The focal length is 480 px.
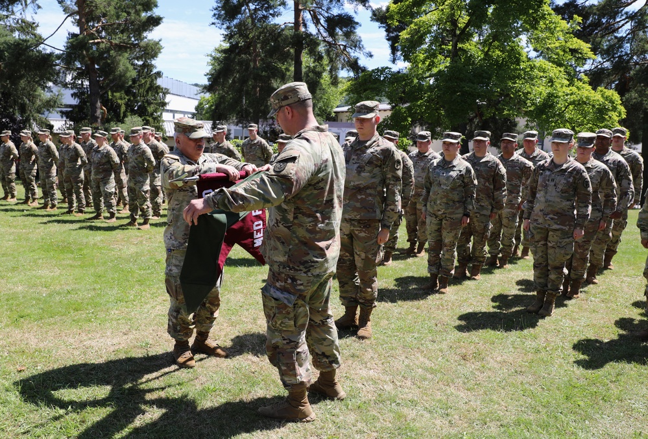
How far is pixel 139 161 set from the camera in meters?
11.8

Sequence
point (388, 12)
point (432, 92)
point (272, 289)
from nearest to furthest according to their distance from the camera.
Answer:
point (272, 289)
point (432, 92)
point (388, 12)

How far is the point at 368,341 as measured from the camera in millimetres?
5418

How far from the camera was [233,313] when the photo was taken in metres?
6.15

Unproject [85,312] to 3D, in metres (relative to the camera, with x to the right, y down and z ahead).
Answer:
(-2.99, 1.17, 6.00)

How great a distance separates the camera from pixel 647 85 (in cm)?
2333

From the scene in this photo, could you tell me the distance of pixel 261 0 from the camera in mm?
24141

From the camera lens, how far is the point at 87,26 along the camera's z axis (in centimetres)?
2542

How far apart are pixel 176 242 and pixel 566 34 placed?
82.8ft

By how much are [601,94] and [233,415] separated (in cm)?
2342

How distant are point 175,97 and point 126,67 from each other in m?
34.9

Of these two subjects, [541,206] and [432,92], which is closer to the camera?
[541,206]

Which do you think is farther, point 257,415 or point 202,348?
point 202,348

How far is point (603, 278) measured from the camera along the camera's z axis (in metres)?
8.55

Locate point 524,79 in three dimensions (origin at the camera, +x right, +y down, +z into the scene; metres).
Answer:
(8.89, -6.20, 21.23)

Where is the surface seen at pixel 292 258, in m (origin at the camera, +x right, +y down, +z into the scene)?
(-0.23, 0.29, 3.53)

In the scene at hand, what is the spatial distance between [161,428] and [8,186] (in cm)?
1647

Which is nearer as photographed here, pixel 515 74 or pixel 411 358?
pixel 411 358

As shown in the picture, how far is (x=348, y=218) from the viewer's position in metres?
5.43

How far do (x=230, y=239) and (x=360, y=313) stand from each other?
7.14 ft

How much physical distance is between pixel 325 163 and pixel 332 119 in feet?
152

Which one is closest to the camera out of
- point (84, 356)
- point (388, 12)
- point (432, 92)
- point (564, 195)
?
point (84, 356)

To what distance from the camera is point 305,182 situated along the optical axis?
10.8ft
